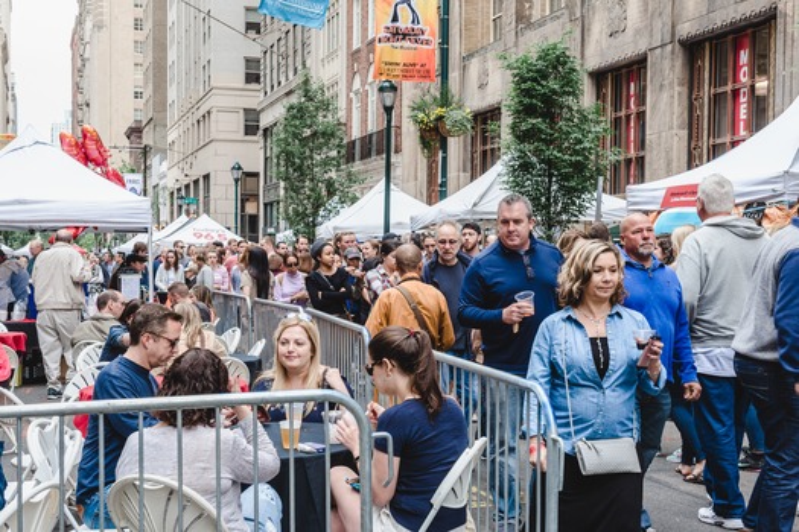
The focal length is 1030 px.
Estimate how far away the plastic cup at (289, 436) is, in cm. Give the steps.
Edge pixels: (288, 419), (288, 449)
Actual size ≈ 15.6 cm
Size in pixels = 449 − 419 = 30 px
Distance = focal length × actual size ÷ size in pixels = 1030 × 15.6 ÷ 30 = 535.6 cm
